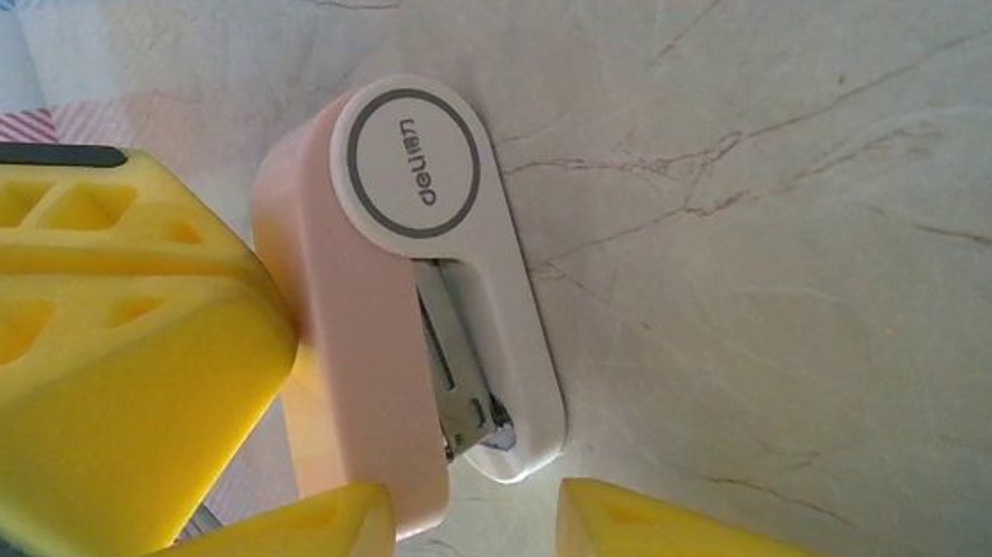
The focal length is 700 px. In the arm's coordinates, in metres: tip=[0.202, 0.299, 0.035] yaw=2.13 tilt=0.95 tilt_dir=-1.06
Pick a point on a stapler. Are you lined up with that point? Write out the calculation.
Stapler: at (361, 356)
Going straight down, the gripper lands at: (593, 446)
Offset right in the image ≈ -0.014 m
Offset up in the image ≈ 0.021 m
Image right, in the arm's axes = (cos(yaw), sin(yaw)) = (cos(2.13), sin(2.13)) = (-0.531, 0.848)
Image up, in the arm's axes = (-sin(yaw), cos(yaw)) = (-0.848, -0.531)
Move = offset right × image right + offset up × image up = -0.014 × (-0.531, 0.848) + 0.021 × (-0.848, -0.531) = (-0.010, -0.023) m
Target = tip + move = (0.202, 0.299) + (-0.010, -0.023) = (0.192, 0.276) m
Length of the move = √((-0.010)² + (-0.023)²) = 0.025 m
Lined up (within 0.02 m)? 0.025 ≥ 0.02, so no
